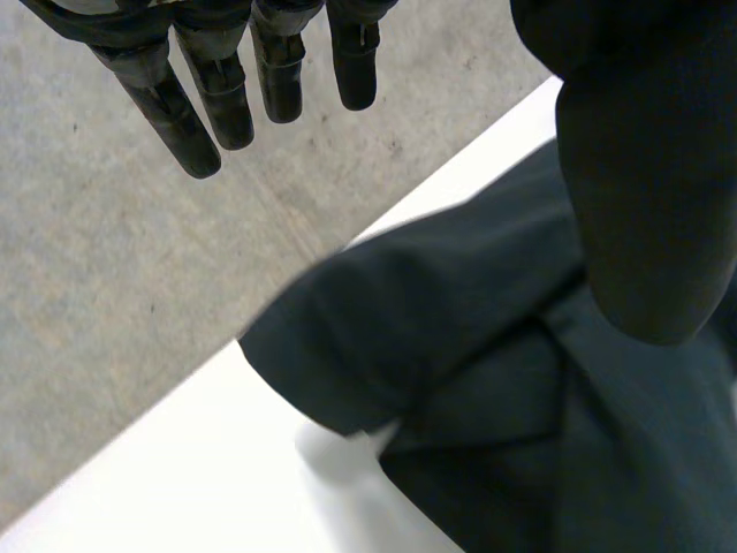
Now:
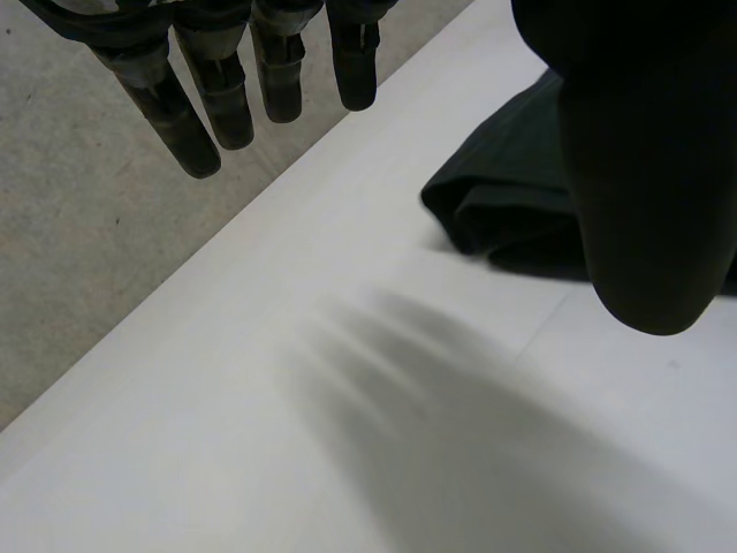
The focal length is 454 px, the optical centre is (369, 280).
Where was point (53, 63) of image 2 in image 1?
[111, 156]
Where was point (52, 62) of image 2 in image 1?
[110, 155]
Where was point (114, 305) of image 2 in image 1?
[139, 397]
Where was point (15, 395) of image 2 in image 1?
[21, 493]
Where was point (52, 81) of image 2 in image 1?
[107, 172]
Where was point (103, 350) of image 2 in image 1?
[120, 447]
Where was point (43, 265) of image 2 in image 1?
[72, 352]
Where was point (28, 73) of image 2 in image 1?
[86, 165]
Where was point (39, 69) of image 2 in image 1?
[97, 161]
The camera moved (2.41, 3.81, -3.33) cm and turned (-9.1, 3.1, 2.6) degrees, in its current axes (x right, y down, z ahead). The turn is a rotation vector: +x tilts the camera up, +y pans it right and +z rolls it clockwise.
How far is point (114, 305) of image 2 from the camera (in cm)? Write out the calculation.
Match in image 1: (139, 397)
Lens distortion: small
Without the rotation = (139, 397) rotated by (9.1, -3.1, -2.6) degrees = (119, 336)
Parallax in y = 336 − 305 = 31 px
Pixels from centre = 336 − 280 = 56 px
Depth = (focal length × move down − pixels from centre × move ahead) ÷ parallax = (454 × 3.81 − 56 × (-3.33)) ÷ 31 = (1729.74 − (-186.48)) ÷ 31 = 1916.22 ÷ 31 = 61.8 cm
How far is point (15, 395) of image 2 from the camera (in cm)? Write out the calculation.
Match in image 1: (21, 493)
Lens distortion: small
Without the rotation = (21, 493) rotated by (9.1, -3.1, -2.6) degrees = (12, 433)
Parallax in y = 433 − 395 = 38 px
Pixels from centre = 433 − 280 = 153 px
Depth = (focal length × move down − pixels from centre × move ahead) ÷ parallax = (454 × 3.81 − 153 × (-3.33)) ÷ 38 = (1729.74 − (-509.49)) ÷ 38 = 2239.23 ÷ 38 = 58.9 cm
